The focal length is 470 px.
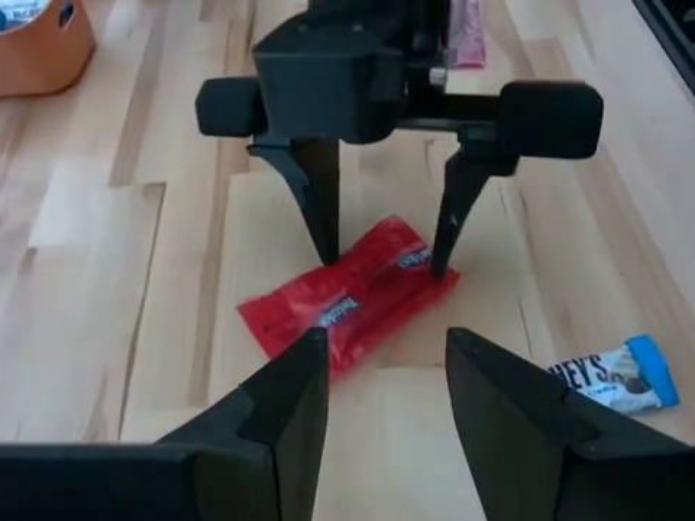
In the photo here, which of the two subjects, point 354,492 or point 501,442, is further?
point 354,492

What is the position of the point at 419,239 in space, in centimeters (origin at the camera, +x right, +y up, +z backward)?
(4.2, 1.2, -27.3)

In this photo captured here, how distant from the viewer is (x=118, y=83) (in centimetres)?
38.1

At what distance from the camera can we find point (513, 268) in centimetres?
26.1

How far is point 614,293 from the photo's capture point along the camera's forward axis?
248 mm

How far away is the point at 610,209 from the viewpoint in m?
0.275

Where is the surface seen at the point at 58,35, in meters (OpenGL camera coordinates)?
(-0.220, 0.171, -0.354)

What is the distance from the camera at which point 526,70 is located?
1.135ft

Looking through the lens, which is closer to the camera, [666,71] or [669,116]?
[669,116]

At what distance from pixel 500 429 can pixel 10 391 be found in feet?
0.897

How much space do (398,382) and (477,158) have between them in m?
0.114

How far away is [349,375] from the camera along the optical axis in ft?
0.781

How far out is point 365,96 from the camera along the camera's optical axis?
0.151 m

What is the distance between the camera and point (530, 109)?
182 millimetres

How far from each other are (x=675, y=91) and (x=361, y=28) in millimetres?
275

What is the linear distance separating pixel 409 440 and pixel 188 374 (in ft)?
0.388

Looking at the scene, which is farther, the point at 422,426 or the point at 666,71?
the point at 666,71
